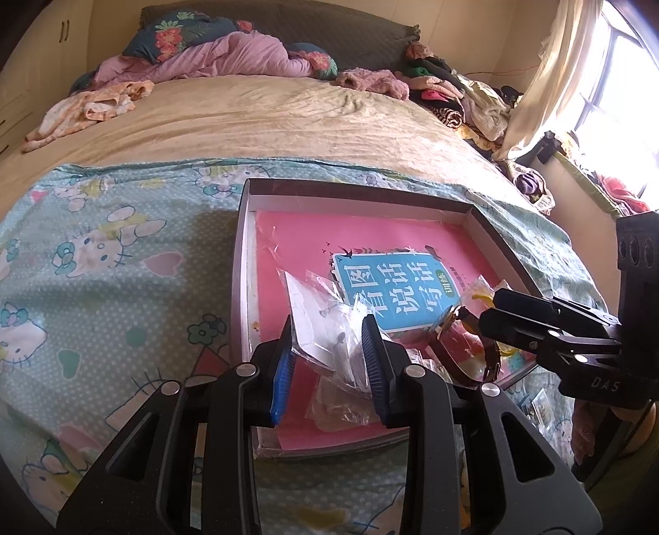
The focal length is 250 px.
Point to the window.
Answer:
(618, 103)

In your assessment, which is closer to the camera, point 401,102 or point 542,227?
point 542,227

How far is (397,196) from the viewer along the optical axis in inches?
11.10

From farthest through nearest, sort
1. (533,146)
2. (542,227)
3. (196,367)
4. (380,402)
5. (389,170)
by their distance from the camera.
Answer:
1. (533,146)
2. (542,227)
3. (389,170)
4. (196,367)
5. (380,402)

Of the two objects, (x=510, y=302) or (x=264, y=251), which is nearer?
(x=510, y=302)

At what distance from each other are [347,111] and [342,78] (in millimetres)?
608

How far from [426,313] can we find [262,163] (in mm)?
274

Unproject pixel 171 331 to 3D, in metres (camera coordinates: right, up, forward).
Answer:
(-0.108, -0.048, 0.147)

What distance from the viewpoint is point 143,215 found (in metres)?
0.207

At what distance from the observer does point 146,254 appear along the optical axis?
0.175 m

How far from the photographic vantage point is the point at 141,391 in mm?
113

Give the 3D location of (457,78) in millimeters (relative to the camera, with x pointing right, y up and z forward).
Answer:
(956, 1369, 1336)

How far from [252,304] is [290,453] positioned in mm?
112

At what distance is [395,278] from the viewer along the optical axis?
0.224m

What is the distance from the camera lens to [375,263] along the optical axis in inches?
9.23

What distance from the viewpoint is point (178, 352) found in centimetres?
14.0

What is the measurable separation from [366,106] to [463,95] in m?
1.093

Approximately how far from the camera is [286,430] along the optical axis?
0.121 meters
